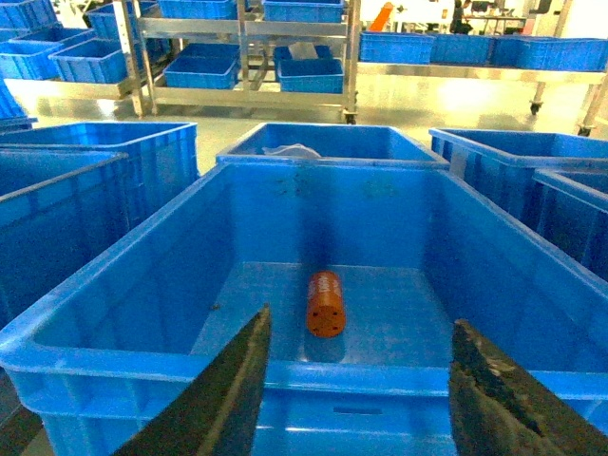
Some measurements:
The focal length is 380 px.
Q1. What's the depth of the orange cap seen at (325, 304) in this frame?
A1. about 418 mm

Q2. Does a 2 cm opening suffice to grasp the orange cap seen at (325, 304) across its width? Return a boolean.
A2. false

